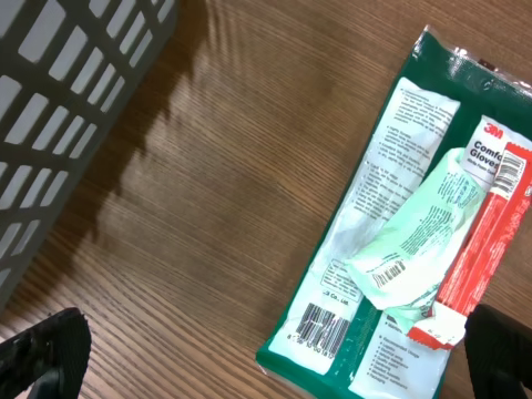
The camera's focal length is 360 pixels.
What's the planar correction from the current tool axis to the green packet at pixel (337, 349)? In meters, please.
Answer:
0.044 meters to the right, 0.147 meters down
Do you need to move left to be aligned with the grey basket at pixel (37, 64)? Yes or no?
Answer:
Yes
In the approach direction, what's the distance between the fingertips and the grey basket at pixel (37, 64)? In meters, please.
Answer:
0.108 meters
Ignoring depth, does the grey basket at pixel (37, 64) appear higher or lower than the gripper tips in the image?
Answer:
Higher
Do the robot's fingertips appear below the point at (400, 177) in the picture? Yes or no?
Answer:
Yes
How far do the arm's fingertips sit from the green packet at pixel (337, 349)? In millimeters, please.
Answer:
196 millimeters
